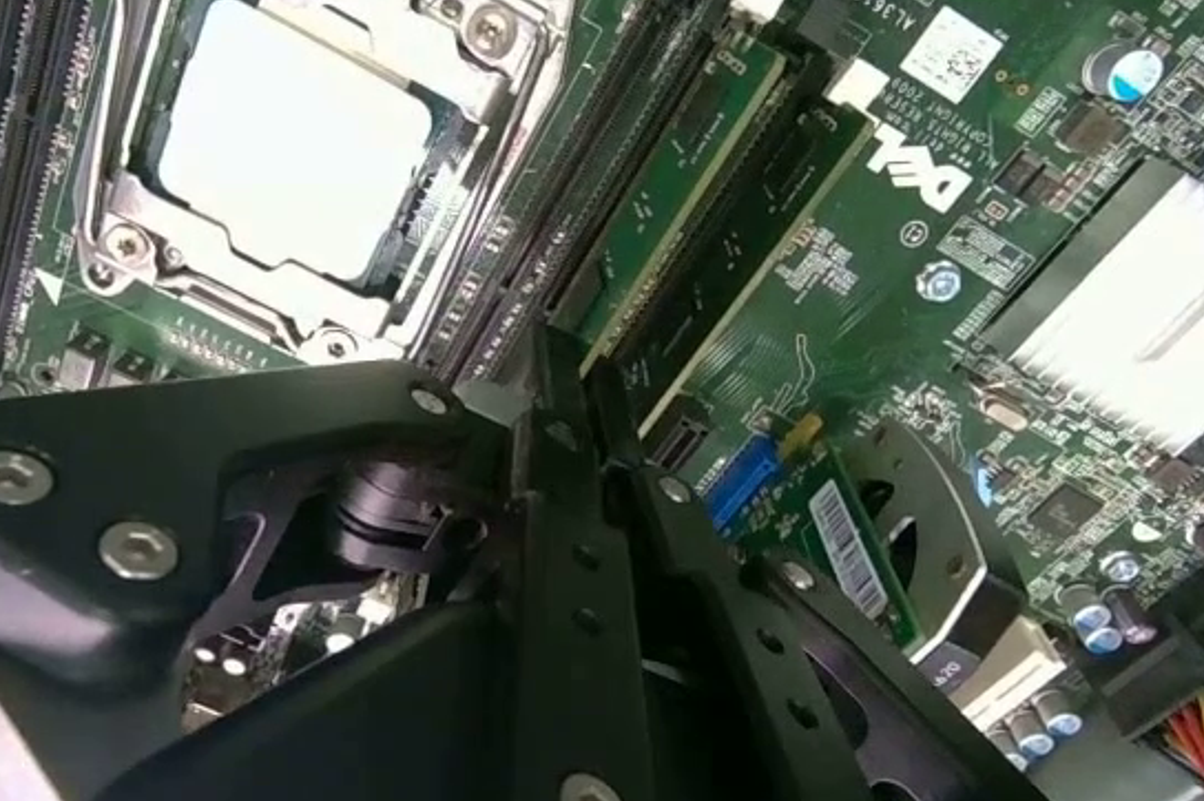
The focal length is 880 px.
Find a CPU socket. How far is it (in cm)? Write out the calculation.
Position in the image: (313, 147)
Edge pixels: (104, 91), (513, 166)
Span in pixels = sqrt((513 - 104)**2 + (166 - 91)**2) = 416 px
Physical span ~ 7.7 cm
Distance from the camera = focal length * physical span / span in pixels = 880 * 7.7 / 416 = 16.3 cm
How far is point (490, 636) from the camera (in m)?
0.085
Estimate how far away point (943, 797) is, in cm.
9.3
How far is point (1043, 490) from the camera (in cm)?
19.3
